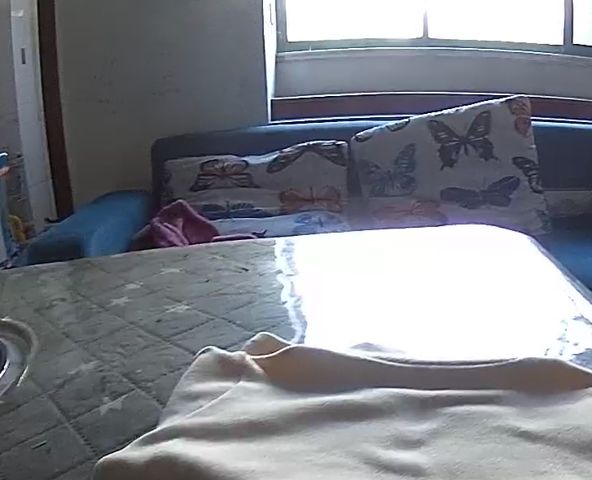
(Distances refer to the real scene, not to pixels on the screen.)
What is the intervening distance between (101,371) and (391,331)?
212mm

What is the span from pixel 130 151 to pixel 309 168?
0.704 metres

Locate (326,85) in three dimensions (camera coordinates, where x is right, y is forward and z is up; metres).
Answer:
(0.119, 2.689, 0.705)

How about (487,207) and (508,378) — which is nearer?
(508,378)

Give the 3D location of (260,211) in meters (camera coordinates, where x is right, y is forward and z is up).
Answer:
(-0.107, 1.847, 0.087)

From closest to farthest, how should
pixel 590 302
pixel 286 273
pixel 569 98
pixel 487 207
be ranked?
1. pixel 590 302
2. pixel 286 273
3. pixel 487 207
4. pixel 569 98

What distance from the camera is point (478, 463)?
9.45 inches

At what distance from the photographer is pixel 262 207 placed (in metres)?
1.877

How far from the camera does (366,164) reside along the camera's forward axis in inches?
76.00

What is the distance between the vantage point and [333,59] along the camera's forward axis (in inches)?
105.19

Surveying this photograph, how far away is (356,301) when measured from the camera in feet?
1.618

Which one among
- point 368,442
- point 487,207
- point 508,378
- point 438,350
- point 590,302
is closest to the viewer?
point 368,442

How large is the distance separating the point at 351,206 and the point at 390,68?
1.020 m

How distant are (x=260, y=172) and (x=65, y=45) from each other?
0.959 metres

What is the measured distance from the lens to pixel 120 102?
2159 millimetres

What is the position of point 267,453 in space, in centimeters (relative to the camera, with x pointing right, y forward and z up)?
(-1.4, 25.9, -9.4)

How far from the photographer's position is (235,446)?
26.6 centimetres

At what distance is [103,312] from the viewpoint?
537 millimetres

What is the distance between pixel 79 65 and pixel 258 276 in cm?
187.9

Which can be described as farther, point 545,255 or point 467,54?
point 467,54

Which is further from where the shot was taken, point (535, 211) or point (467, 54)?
point (467, 54)

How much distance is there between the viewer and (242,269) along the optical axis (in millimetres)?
610

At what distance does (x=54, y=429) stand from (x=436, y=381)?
0.754 feet
